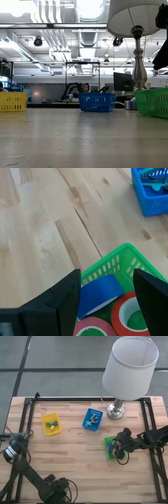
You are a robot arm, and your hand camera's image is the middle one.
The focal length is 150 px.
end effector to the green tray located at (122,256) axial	8cm.
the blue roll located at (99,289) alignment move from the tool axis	1cm to the left, 4cm down.
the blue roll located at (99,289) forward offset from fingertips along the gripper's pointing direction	4cm.
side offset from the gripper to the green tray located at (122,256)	2cm to the right.
